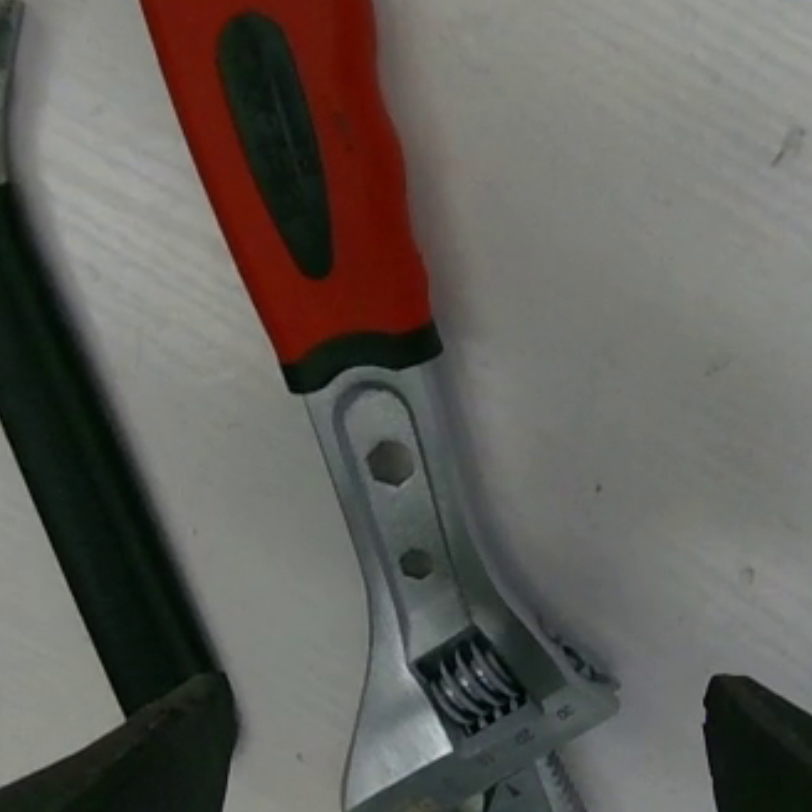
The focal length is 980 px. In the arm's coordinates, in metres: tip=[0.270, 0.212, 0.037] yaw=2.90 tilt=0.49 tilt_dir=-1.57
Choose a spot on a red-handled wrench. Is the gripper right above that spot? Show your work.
Red-handled wrench: pixel (263, 30)
Spot straight below the gripper: (492, 592)
Offset right in the picture ~ -0.035 m
Offset up in the picture ~ 0.095 m
Picture right, in the arm's axes = (cos(yaw), sin(yaw)) = (cos(2.90), sin(2.90)) = (-0.971, 0.239)
Picture up, in the arm's axes = (-sin(yaw), cos(yaw)) = (-0.239, -0.971)
Move = offset right * picture right + offset up * picture up = -0.035 * (-0.971, 0.239) + 0.095 * (-0.239, -0.971) = (0.011, -0.101) m
Target = tip + move = (0.270, 0.212) + (0.011, -0.101) = (0.281, 0.111) m
Distance to move = sqrt(0.011**2 + (-0.101)**2) = 0.102 m
Lined up (within 0.02 m)? 0.102 >= 0.02, so no
